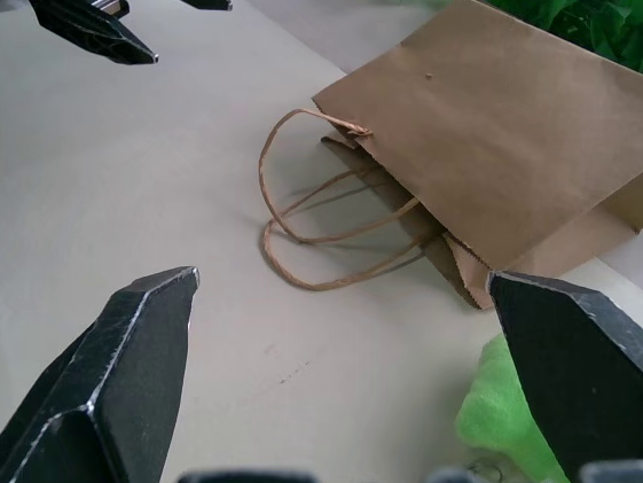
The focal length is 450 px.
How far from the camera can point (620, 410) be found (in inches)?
2.59

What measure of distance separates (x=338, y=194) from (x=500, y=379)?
7.08 inches

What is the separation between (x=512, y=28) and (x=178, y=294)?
0.325m

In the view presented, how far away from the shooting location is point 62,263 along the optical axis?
0.280 m

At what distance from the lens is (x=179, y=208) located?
32.0cm

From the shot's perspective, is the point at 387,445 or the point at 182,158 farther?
the point at 182,158

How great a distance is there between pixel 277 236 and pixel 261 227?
0.048 ft

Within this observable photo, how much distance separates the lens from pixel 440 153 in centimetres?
29.4

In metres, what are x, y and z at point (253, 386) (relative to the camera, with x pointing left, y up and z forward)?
(0.034, -0.074, 0.231)

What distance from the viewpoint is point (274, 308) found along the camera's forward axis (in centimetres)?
26.4

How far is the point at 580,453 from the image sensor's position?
7.3 centimetres

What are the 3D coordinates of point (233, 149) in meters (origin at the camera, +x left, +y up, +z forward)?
(0.072, 0.075, 0.368)

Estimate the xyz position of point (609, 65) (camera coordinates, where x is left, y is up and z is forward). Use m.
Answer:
(-0.178, 0.109, 0.279)

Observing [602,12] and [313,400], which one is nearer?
[313,400]

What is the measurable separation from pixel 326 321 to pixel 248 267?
0.062 m

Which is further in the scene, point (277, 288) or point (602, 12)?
point (602, 12)

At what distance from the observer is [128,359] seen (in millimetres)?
66

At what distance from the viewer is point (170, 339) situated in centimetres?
8.4

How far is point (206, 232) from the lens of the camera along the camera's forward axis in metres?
0.305

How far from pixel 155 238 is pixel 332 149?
15.7cm

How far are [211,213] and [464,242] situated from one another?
0.170 metres
